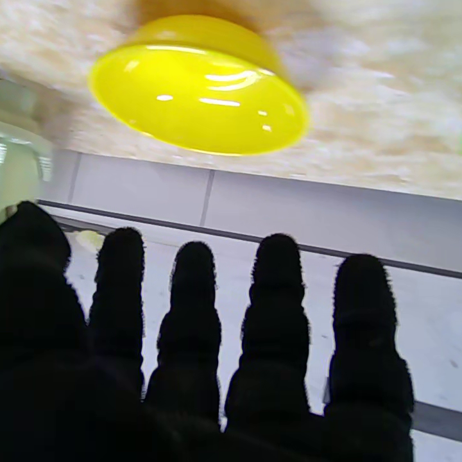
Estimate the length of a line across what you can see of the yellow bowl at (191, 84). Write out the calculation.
Real size: about 12.0 cm
Edges: (108, 53), (308, 117)
Size in the image = sqrt((308 - 108)^2 + (117 - 53)^2) = 210 px
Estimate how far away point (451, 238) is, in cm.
46.7
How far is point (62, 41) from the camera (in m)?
0.270
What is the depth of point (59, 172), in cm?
60.9
